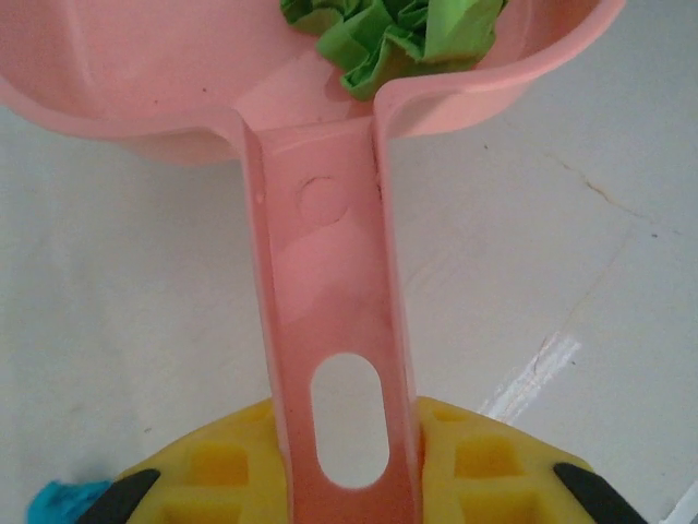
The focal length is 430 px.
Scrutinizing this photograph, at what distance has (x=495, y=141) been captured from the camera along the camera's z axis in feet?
0.671

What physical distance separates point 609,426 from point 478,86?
175 mm

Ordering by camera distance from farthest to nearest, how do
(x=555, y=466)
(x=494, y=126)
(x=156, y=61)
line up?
(x=494, y=126), (x=156, y=61), (x=555, y=466)

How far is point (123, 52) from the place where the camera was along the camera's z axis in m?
0.115

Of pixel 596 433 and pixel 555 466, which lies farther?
pixel 596 433

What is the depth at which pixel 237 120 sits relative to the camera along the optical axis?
0.236ft

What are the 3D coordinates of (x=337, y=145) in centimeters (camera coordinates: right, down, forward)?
(-0.2, -2.2, 8.1)

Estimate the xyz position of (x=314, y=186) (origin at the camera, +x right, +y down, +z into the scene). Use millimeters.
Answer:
(-7, -14, 81)

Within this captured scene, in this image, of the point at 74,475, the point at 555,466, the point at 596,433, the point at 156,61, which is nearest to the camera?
the point at 555,466

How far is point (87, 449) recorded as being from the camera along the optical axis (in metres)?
0.158

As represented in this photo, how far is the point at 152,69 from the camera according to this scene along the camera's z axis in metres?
0.115

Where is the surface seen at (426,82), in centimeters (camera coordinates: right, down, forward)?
(1.3, -3.0, 7.2)

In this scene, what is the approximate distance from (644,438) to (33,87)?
0.242 metres

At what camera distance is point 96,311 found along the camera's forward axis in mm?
168

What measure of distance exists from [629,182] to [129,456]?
25.2 cm

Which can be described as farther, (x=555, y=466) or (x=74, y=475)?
(x=74, y=475)

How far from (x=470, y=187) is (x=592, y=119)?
7.7 cm

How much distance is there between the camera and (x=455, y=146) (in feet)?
0.661

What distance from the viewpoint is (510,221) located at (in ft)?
0.646

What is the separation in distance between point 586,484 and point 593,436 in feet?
0.494

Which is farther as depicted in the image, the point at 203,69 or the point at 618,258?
the point at 618,258

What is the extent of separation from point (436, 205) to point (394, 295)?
127 mm

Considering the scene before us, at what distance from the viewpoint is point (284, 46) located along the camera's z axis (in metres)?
0.117
